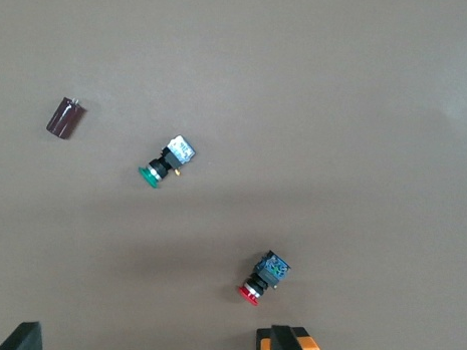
To avoid crossing, the arm entering from the image's right edge should take which object, the red-capped switch @ x=263, y=279 or the dark cylinder @ x=64, y=116? the red-capped switch
A point further along the ray from the green-capped switch @ x=165, y=160 past the dark cylinder @ x=64, y=116 lies on which side of the dark cylinder @ x=64, y=116, right or left? left
If the arm picks up objects in order from the right of the image to the left, which does it grab first, the red-capped switch @ x=263, y=279 or the green-capped switch @ x=165, y=160? the red-capped switch
If the items were listed from top to bottom as they appear in the image, would the red-capped switch @ x=263, y=279 come after the dark cylinder @ x=64, y=116? yes
